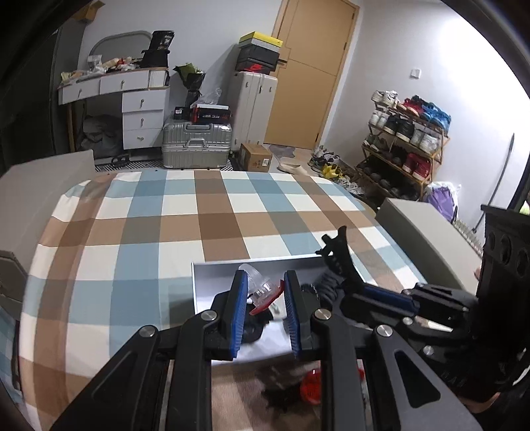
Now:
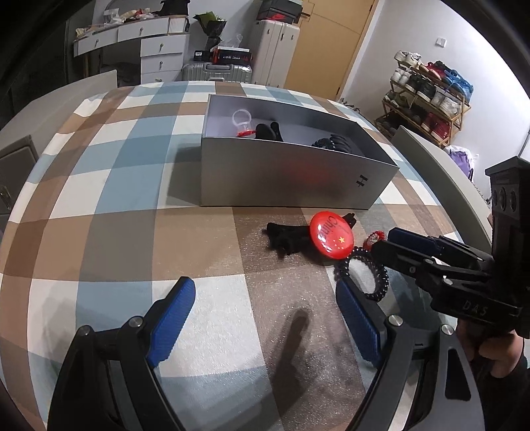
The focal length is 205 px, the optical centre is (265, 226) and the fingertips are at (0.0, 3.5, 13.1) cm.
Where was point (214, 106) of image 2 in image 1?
[200, 273]
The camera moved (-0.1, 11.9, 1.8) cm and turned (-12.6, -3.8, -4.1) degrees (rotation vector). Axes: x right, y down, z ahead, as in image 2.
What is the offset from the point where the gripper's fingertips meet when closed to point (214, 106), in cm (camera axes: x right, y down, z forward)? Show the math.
In image 1: (200, 273)
Lens distortion: too large to triangulate
Depth by eye ≈ 17.8 cm
Right of the camera ≈ -5.2 cm
Down from the camera ≈ -12.2 cm
Offset = (right, down, depth) - fingertips = (-5.2, -12.2, 17.8) - (0.0, 3.5, 13.1) = (-5.2, -15.7, 4.7) cm
Between the fingers? no
